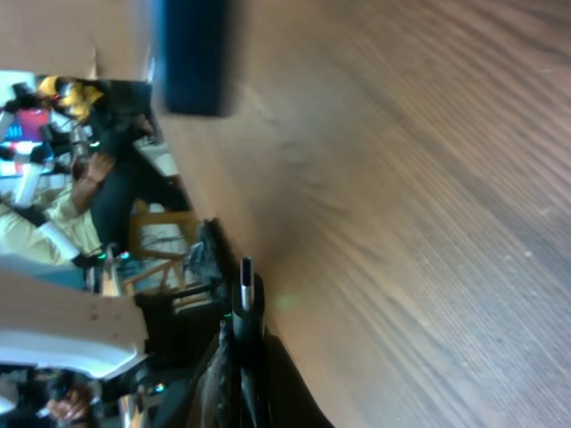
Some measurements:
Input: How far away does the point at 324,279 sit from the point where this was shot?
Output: roughly 0.346 metres
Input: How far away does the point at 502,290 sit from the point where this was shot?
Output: roughly 0.213 metres
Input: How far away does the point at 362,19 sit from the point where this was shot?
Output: roughly 0.276 metres
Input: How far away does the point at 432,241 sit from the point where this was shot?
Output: roughly 0.246 metres
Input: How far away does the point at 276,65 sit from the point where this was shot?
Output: roughly 0.375 metres
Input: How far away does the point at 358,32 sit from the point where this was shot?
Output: roughly 0.280 metres
